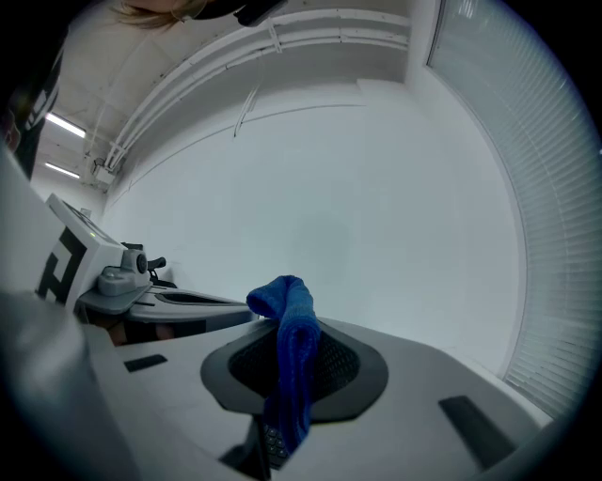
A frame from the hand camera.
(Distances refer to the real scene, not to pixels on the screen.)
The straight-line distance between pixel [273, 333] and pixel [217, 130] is 139.9 centimetres.
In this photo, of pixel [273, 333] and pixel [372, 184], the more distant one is pixel [372, 184].
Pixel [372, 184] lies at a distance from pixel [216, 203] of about 81.9 centimetres.
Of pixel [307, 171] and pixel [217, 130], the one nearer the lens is pixel [307, 171].
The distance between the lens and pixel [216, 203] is 73.5 centimetres.
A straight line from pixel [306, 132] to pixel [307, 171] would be 27.7 centimetres long.
